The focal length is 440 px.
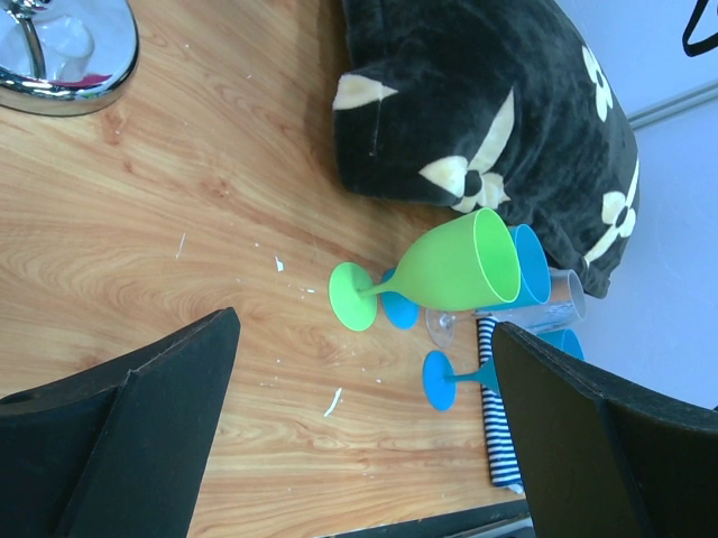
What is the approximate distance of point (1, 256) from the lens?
0.245m

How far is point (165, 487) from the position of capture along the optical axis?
0.325 feet

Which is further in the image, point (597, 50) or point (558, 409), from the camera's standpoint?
point (597, 50)

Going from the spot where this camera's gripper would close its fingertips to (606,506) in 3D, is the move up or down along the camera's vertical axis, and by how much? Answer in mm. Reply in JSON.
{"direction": "down", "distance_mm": 24}

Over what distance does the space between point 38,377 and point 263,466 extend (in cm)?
16.8

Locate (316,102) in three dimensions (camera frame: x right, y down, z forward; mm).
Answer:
(-56, -196, 502)

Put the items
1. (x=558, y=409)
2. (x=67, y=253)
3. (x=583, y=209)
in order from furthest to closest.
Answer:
(x=583, y=209), (x=67, y=253), (x=558, y=409)

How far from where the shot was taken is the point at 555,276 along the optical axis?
478mm

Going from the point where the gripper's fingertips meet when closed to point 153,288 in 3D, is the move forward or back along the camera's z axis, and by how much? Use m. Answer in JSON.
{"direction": "forward", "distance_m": 0.158}

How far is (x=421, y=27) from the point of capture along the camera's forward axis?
438 millimetres

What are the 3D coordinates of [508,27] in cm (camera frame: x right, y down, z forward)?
(14.6, -25.1, 44.2)

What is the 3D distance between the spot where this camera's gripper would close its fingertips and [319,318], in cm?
27.8

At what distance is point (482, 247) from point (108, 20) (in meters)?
0.344

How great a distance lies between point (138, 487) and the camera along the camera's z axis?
0.087 meters

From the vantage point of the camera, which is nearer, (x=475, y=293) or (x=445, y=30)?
(x=475, y=293)

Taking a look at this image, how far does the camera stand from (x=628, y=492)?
0.234 feet

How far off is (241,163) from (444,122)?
0.193 metres

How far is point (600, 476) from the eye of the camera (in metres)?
0.080

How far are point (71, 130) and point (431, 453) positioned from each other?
463 millimetres

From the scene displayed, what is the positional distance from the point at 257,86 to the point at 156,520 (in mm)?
421

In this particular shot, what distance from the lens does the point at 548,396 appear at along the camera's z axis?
0.104 m

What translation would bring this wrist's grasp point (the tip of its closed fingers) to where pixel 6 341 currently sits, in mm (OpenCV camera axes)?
(-197, 19, 89)

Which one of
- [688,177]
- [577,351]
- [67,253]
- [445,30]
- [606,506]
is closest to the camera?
[606,506]

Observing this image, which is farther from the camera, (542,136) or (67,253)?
(542,136)

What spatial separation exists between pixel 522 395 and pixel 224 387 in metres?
0.090

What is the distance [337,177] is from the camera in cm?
49.9

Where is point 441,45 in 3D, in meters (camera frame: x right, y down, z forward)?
(0.074, -0.223, 0.427)
